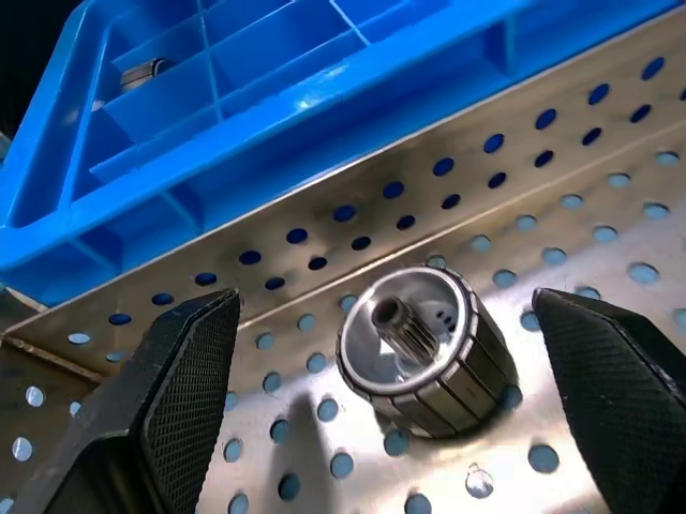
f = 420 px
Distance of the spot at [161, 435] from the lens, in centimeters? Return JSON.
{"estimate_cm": 6.0}
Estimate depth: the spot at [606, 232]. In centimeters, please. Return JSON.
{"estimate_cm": 12.8}
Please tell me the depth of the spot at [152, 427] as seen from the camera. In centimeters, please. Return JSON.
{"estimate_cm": 5.8}
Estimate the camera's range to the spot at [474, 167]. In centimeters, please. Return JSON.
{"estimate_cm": 12.6}
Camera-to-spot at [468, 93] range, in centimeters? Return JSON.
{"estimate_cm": 11.3}
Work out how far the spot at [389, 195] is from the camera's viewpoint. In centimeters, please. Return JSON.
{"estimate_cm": 12.6}
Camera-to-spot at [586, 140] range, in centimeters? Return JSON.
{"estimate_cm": 12.9}
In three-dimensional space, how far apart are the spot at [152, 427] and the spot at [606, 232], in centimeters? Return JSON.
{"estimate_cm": 13.2}
